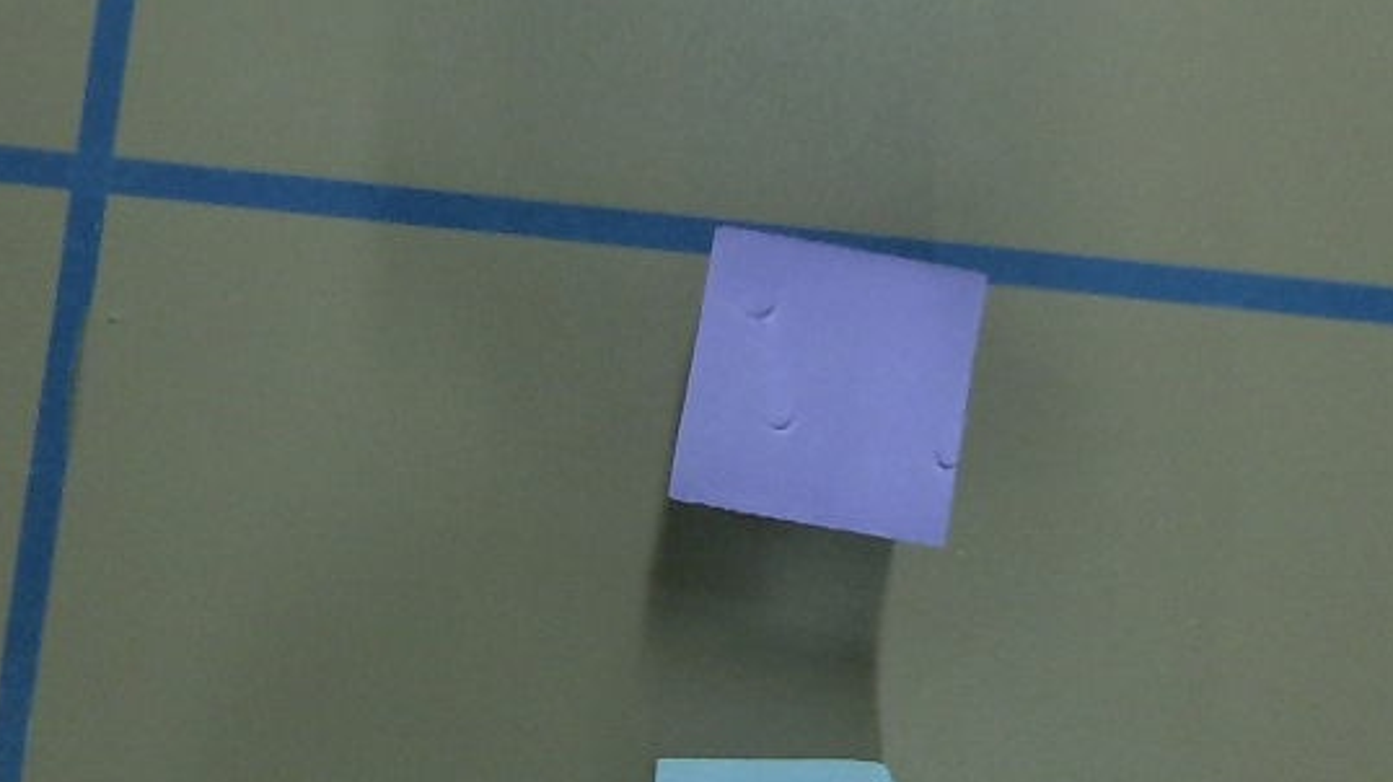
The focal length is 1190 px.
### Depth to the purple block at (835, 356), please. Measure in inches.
10.2

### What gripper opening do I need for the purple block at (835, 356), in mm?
60

